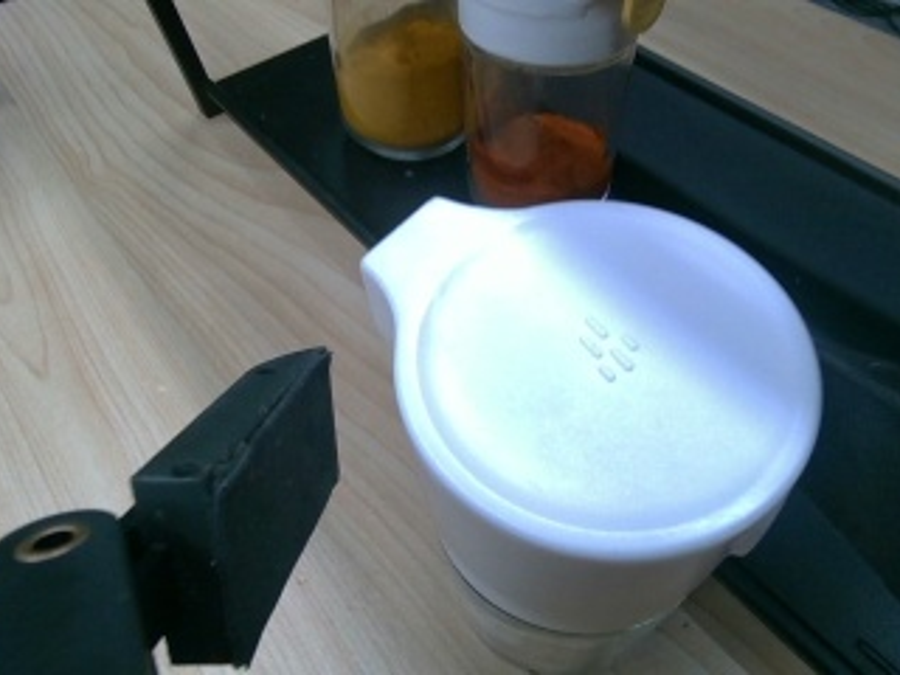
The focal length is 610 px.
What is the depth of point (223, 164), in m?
0.31
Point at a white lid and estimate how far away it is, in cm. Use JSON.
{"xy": [555, 35], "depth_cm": 17.7}
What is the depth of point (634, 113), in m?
0.31
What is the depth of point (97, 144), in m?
0.32
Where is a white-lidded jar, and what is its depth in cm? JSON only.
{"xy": [606, 369], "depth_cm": 8.3}
